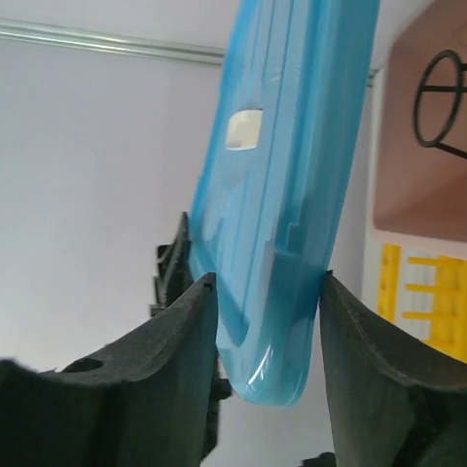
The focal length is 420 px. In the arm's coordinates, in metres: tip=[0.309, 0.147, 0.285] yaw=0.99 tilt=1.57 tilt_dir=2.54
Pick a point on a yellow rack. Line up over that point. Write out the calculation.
Yellow rack: at (453, 287)
Where the gripper would land: (268, 281)
Offset right in the picture ~ -0.268 m (as if seen from straight overhead; perspective puts the point's pixel right of the landing spot)
Offset up in the picture ~ 0.189 m
Picture right, in the arm's axes = (cos(yaw), sin(yaw)) = (cos(0.99), sin(0.99)) = (0.549, 0.836)
Picture up, in the arm's axes = (-sin(yaw), cos(yaw)) = (-0.836, 0.549)
Move = offset right * picture right + offset up * picture up = -0.268 * (0.549, 0.836) + 0.189 * (-0.836, 0.549) = (-0.305, -0.120) m
Goal = tip + move = (0.309, 0.147) + (-0.305, -0.120) = (0.004, 0.027) m
Length of the move = sqrt((-0.305)**2 + (-0.120)**2) = 0.328 m
Lined up to begin with (within 0.02 m)? 0.328 >= 0.02, so no
